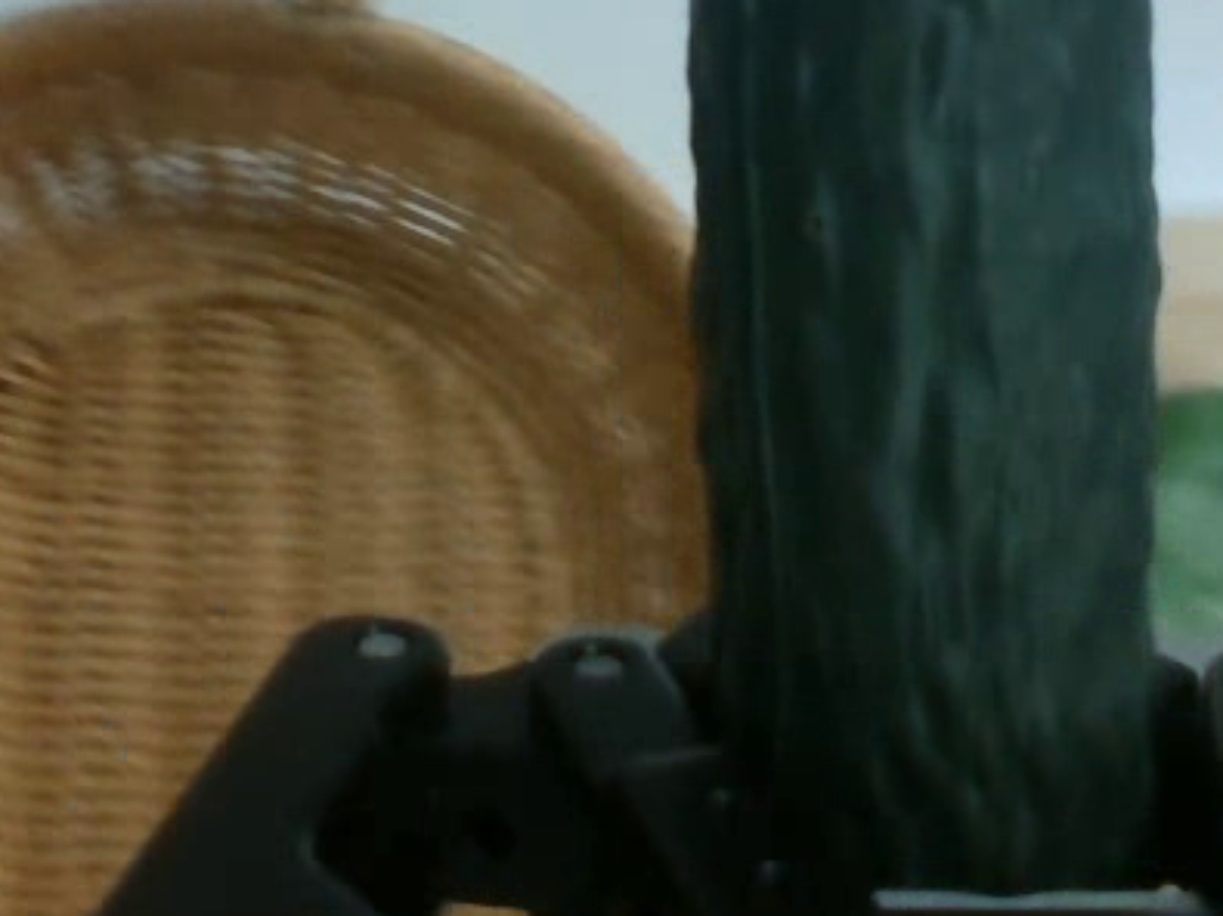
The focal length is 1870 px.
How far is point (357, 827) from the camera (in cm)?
12.3
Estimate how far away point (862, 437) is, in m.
0.12
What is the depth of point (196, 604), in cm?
43.0
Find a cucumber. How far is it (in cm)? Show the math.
Pixel: (924, 208)
Edge pixels: (699, 212), (1157, 198)
Span in pixels = sqrt((1157 - 699)**2 + (212 - 198)**2) = 458 px
Real span ~ 3.1 cm
Depth = focal length * real span / span in pixels = 1870 * 3.1 / 458 = 12.7 cm
